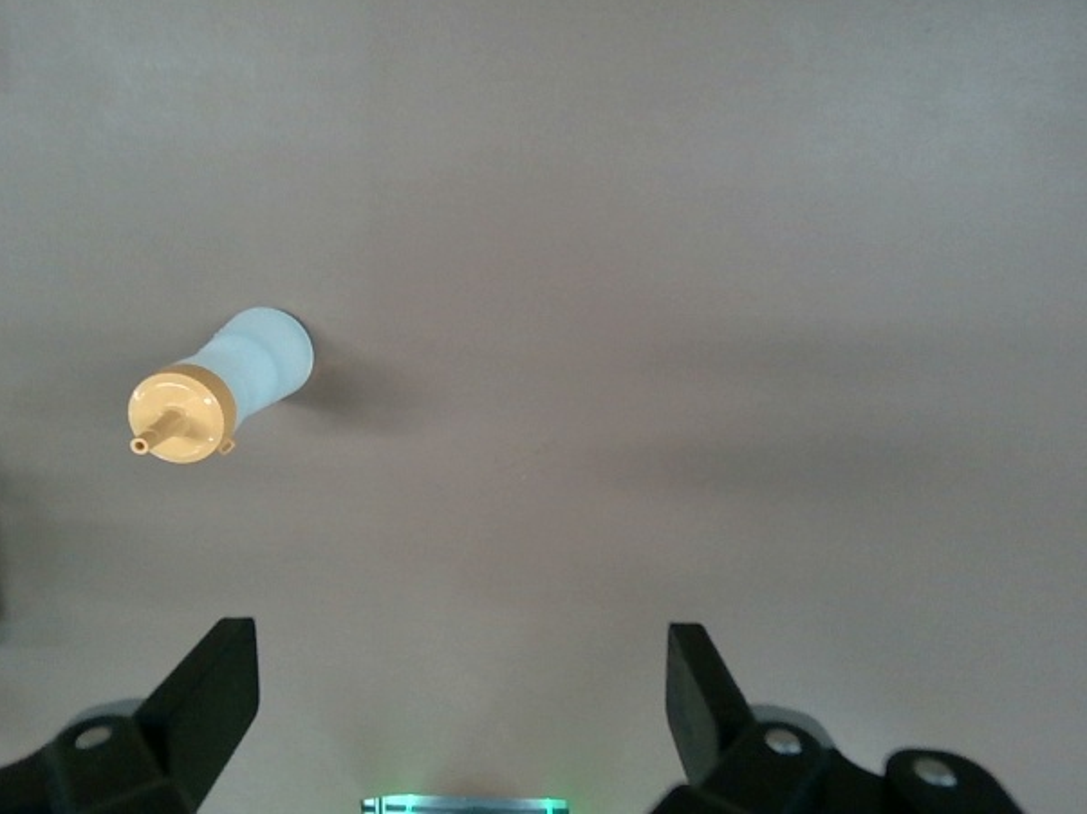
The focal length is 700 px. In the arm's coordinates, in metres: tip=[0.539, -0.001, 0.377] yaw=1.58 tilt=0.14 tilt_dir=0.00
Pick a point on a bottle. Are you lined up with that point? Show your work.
Bottle: pixel (186, 412)
Spot straight below the gripper: (493, 336)
Gap right in the image ≈ -0.166 m
Gap up in the image ≈ -0.009 m
Image right, in the arm's axes = (cos(yaw), sin(yaw)) = (cos(1.58), sin(1.58)) = (-0.009, 1.000)
Image up, in the arm's axes = (-sin(yaw), cos(yaw)) = (-1.000, -0.009)
Move = gap right × image right + gap up × image up = -0.166 × (-0.009, 1.000) + (-0.009) × (-1.000, -0.009) = (0.010, -0.166) m
Goal = tip + move = (0.539, -0.001) + (0.010, -0.166) = (0.549, -0.167) m
Length of the move = √(0.010² + (-0.166)²) = 0.166 m
Lined up (within 0.02 m)? 0.166 ≥ 0.02, so no
